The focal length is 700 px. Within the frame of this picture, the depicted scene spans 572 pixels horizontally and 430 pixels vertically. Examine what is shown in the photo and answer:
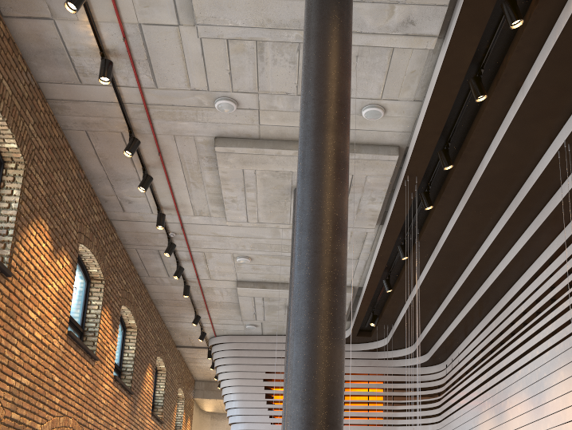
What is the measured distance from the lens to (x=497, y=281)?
443 inches

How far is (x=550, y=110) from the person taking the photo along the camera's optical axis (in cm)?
763

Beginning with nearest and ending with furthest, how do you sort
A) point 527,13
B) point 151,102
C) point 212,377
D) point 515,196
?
point 527,13
point 151,102
point 515,196
point 212,377

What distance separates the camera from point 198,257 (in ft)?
42.4

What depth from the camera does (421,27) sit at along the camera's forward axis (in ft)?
22.8

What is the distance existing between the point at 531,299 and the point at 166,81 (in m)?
6.20

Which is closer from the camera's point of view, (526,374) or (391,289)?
(526,374)

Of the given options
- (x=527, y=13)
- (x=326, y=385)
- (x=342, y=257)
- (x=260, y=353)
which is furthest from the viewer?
(x=260, y=353)

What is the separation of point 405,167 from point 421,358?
8.43m

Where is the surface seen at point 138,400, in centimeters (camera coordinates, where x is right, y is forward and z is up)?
(-304, 1407, -378)

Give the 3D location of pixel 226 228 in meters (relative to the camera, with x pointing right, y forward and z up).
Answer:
(-0.98, 11.70, -0.23)

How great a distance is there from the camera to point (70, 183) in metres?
9.58

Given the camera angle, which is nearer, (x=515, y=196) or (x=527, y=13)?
(x=527, y=13)

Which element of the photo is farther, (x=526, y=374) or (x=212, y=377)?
(x=212, y=377)

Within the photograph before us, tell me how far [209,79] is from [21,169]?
2.30 meters

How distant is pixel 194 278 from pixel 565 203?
7553 millimetres

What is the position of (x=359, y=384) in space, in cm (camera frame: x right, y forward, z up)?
(181, 1683, -412)

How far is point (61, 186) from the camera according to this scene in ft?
30.1

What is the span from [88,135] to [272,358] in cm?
957

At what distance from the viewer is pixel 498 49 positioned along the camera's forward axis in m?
7.30

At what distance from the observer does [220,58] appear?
7.74m

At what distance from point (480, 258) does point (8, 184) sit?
6.85 metres

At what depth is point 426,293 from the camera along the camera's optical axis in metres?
13.0
